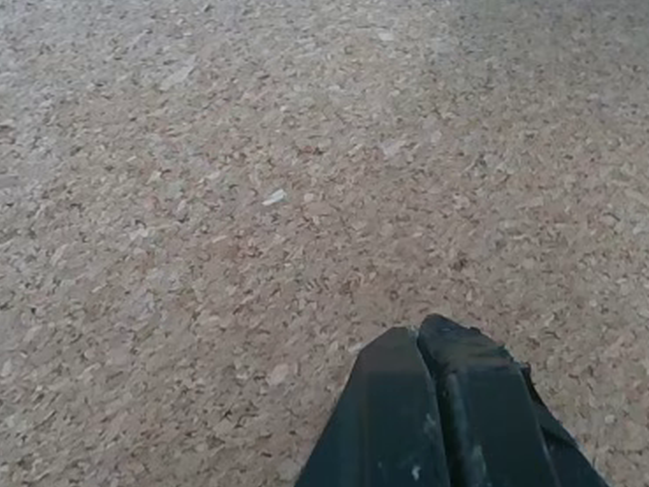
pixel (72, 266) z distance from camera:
12 centimeters
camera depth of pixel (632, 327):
11 centimeters
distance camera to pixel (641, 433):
9 centimeters
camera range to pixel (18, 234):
12 centimeters
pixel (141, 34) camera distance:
16 centimeters
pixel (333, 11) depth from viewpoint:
16 centimeters
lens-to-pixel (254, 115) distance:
14 centimeters
